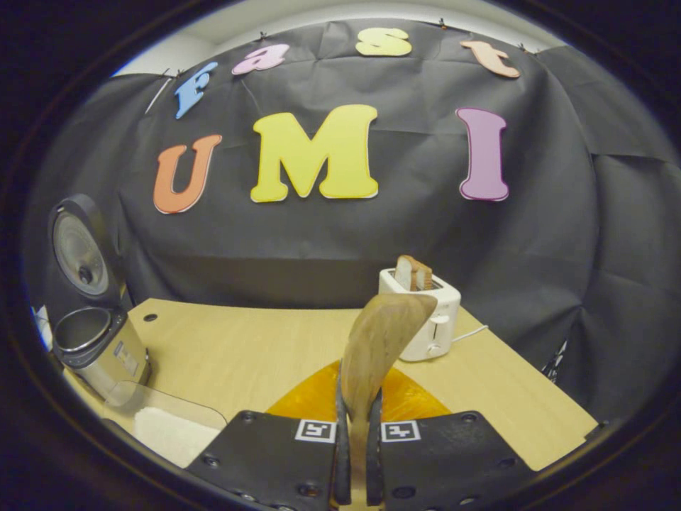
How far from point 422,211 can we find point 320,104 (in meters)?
0.450

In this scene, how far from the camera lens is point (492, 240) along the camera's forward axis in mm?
535

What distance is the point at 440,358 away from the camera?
0.397m

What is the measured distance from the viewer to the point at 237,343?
468mm

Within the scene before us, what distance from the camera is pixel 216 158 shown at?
62.9cm

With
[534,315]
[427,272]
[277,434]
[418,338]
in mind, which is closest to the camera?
[277,434]

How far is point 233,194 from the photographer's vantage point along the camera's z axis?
628 mm

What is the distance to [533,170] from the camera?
442 millimetres

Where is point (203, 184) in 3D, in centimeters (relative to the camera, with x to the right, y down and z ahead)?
(-45.2, -27.3, 64.0)

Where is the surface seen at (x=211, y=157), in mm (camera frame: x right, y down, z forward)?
(-433, -380, 631)

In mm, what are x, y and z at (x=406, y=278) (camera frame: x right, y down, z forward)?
(134, 51, 459)

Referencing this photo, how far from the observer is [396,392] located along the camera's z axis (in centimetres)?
8.8

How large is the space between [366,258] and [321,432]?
54.9cm

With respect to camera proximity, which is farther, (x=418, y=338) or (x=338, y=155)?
(x=338, y=155)

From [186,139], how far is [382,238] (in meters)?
0.852

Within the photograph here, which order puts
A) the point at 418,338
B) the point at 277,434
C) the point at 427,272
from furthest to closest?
the point at 427,272, the point at 418,338, the point at 277,434

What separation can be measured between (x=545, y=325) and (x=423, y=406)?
28.39 inches

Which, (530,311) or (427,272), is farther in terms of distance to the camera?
(530,311)

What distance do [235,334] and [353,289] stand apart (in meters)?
0.345

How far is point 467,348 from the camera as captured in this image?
41.8 cm

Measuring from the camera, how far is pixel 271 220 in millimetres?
616

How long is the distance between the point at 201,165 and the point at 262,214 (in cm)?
34.5

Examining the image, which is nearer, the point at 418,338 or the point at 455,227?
the point at 418,338
